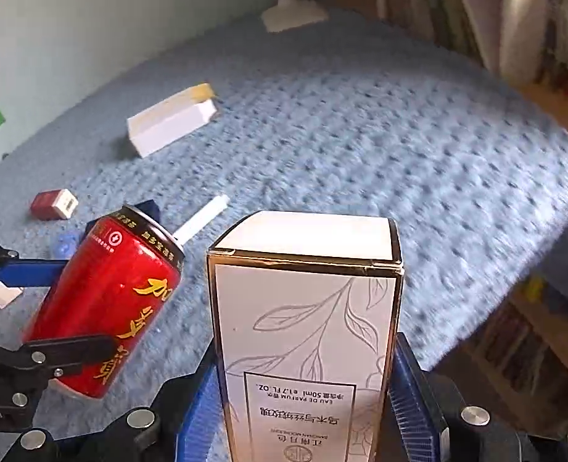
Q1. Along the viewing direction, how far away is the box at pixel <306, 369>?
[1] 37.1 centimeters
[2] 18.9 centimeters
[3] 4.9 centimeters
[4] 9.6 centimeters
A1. 4

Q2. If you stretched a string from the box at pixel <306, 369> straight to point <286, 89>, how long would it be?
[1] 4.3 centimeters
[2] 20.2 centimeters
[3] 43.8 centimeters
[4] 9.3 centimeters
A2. 3

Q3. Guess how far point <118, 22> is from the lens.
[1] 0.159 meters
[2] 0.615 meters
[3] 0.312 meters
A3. 2

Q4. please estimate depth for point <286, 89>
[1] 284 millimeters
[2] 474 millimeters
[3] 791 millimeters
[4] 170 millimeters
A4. 2

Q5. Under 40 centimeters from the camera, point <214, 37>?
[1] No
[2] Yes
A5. 1

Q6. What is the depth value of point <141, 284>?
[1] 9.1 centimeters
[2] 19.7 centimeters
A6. 2

